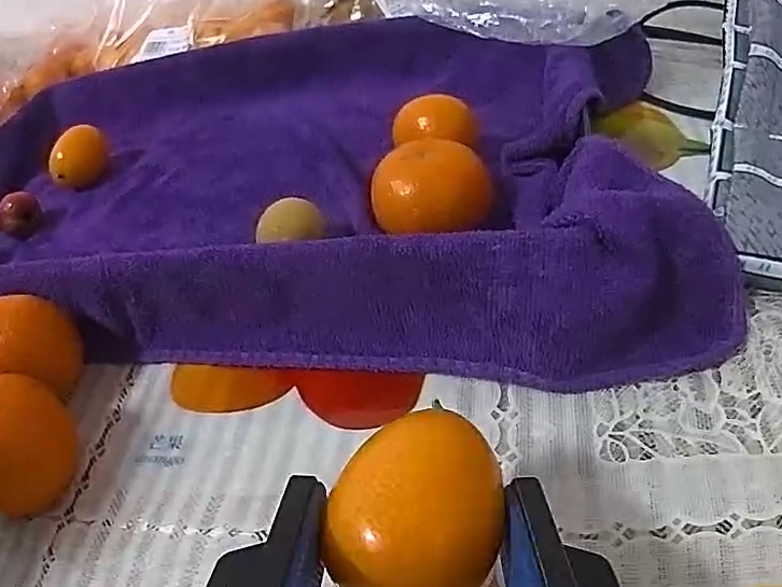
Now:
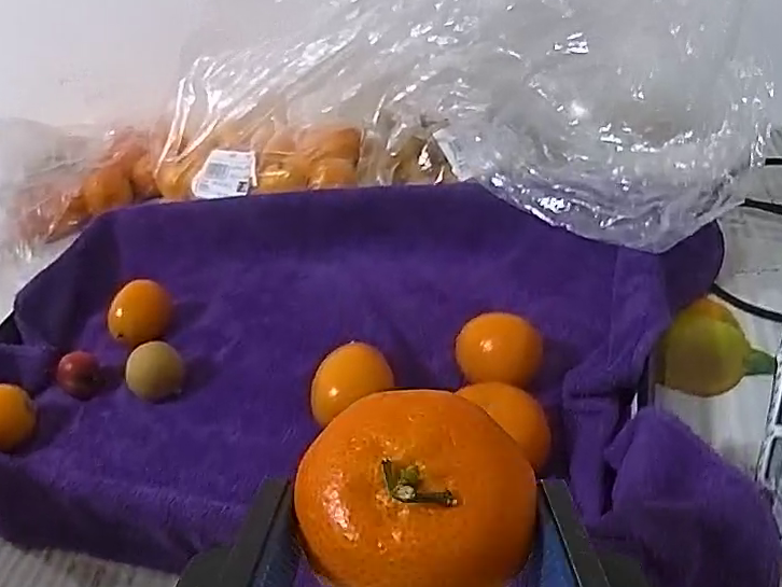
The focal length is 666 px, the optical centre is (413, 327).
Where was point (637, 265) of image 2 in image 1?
[566, 55]
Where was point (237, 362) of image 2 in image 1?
[176, 184]
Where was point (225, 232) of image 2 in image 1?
[163, 87]
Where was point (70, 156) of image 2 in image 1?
[10, 55]
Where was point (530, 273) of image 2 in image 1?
[463, 88]
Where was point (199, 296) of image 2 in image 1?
[137, 145]
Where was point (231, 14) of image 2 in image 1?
out of view
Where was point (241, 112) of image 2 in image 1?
out of view
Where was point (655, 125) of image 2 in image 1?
out of view
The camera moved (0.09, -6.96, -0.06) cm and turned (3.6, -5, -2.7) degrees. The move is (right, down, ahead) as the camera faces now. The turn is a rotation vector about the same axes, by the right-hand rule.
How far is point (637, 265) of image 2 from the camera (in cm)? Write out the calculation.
Match in image 1: (566, 55)
Lens distortion: too large to triangulate
Depth by eye ~ 25.9 cm
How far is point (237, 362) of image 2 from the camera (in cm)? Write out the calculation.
Match in image 1: (176, 184)
Lens distortion: too large to triangulate
Depth by eye ~ 30.7 cm
